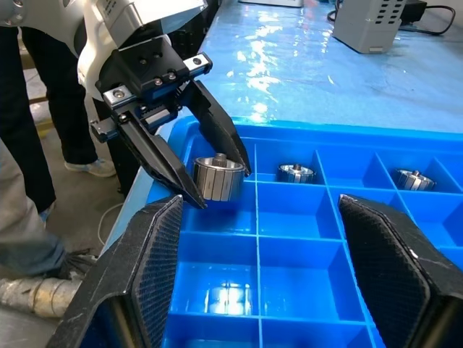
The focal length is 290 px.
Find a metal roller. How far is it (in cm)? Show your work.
Pixel: (218, 175)
Edges: (193, 174), (243, 179)
Span in the image = sqrt((243 - 193)^2 + (179 - 174)^2) = 50 px
Actual span ≈ 3.4 cm
Depth = focal length * actual span / span in the image = 290 * 3.4 / 50 = 19.7 cm
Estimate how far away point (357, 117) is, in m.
0.39
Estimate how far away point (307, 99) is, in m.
0.42
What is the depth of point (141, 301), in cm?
6.2
